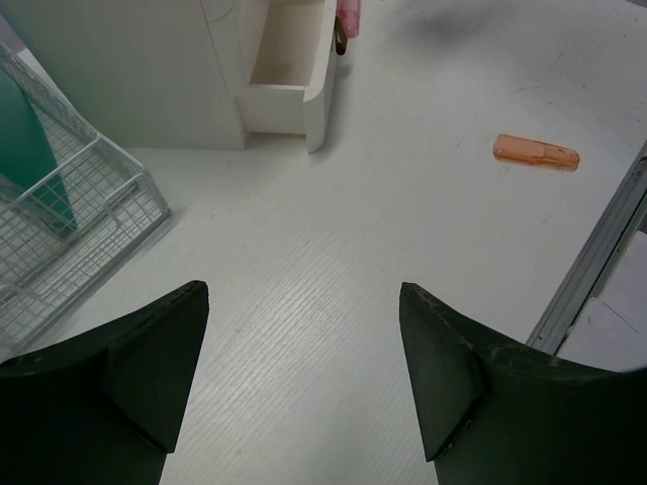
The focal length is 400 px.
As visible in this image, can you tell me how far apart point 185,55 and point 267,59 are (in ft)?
0.638

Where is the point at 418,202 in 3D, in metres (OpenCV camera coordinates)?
(0.103, -0.044, 0.402)

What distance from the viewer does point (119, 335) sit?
0.297 feet

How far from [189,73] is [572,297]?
15.56 inches

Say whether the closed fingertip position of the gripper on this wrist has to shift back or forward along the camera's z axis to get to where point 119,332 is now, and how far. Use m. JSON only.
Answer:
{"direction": "back", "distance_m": 0.056}

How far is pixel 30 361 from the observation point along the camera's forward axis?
74 millimetres

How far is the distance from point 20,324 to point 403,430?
35.4cm

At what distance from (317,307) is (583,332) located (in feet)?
0.751

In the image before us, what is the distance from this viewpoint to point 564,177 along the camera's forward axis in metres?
0.409

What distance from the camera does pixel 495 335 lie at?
0.303ft

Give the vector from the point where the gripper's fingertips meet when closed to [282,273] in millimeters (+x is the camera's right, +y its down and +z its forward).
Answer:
(-26, 9, 225)

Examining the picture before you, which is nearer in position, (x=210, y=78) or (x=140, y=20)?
(x=140, y=20)

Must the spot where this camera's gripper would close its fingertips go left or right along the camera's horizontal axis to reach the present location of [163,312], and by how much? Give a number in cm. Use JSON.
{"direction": "left", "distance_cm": 3.6}

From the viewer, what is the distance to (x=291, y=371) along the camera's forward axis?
33.6 centimetres

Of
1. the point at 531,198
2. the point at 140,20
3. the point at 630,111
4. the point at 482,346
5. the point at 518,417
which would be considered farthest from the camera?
the point at 630,111

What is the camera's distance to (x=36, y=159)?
395 millimetres

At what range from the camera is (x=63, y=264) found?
15.29 inches

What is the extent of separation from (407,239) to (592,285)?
17.0cm

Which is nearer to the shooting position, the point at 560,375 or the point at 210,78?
the point at 560,375

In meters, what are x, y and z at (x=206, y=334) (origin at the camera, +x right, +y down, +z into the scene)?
(-0.097, 0.079, 0.352)

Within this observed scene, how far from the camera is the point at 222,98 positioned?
0.371 meters

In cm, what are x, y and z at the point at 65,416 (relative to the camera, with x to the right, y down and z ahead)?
(-4.2, 2.9, 6.6)

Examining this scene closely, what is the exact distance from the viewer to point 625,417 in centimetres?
4.4

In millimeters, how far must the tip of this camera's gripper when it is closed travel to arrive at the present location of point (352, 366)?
207

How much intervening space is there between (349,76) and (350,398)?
0.370m

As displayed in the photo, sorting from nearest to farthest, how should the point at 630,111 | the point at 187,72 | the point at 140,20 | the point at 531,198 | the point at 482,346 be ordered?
1. the point at 482,346
2. the point at 140,20
3. the point at 187,72
4. the point at 531,198
5. the point at 630,111

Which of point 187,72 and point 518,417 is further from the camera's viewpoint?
point 187,72
